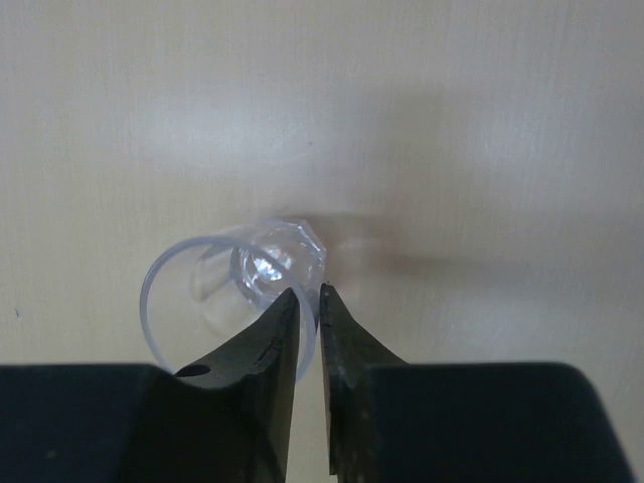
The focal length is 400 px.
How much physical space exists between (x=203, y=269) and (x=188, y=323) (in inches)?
1.42

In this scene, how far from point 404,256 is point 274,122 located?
0.293ft

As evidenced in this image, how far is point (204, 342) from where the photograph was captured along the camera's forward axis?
23.2cm

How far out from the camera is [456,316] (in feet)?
0.623

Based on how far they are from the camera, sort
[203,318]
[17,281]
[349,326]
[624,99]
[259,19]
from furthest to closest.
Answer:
[17,281], [203,318], [259,19], [624,99], [349,326]

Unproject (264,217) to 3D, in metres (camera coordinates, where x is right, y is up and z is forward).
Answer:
(-0.031, 0.014, 0.204)

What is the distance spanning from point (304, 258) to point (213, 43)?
0.370 feet

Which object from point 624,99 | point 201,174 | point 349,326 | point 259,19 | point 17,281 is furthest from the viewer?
point 17,281

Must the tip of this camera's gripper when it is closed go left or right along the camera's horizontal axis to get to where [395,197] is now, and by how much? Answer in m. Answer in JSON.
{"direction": "right", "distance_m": 0.039}

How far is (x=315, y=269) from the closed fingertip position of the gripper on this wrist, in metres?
0.053

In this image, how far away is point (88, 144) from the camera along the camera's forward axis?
22.1 cm

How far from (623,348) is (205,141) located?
0.718 feet

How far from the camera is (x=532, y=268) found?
0.578 feet

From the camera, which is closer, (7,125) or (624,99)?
(624,99)

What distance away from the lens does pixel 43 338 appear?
26.6 cm

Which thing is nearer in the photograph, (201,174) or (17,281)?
(201,174)

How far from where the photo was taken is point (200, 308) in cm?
22.7

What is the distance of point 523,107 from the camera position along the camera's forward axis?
163 millimetres

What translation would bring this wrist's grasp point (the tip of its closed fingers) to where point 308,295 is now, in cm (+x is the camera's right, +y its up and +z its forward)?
(-0.3, -0.7, 5.6)

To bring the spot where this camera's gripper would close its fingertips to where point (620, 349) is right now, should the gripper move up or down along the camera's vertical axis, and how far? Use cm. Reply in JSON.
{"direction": "down", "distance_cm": 2.8}

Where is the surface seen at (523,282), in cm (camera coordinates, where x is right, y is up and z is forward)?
(9.0, -1.7, 17.9)

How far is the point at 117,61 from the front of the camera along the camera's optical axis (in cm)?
20.5

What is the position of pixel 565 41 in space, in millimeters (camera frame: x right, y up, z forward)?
(95, 80, 154)

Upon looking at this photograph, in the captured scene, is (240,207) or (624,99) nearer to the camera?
(624,99)

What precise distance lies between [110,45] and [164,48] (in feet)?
0.107

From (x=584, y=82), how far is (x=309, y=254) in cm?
13.8

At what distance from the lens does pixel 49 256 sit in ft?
0.813
